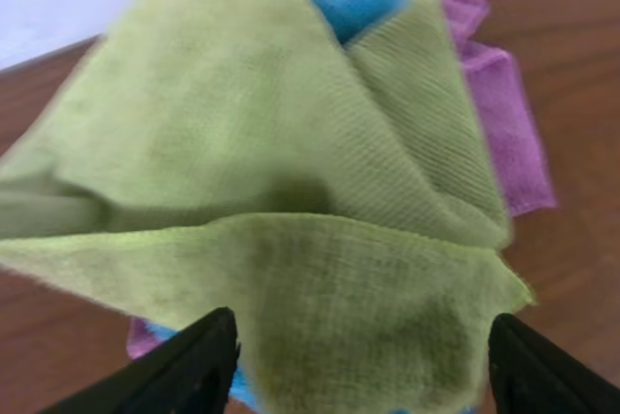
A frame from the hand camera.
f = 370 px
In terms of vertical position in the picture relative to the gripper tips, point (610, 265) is further up.
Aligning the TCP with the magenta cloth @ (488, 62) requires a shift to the right.
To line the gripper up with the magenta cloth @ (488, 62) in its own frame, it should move 6.3 centimetres right and 5.9 centimetres up.
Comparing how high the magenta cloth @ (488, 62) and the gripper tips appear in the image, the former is higher.
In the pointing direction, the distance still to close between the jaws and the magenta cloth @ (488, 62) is 12.9 centimetres.
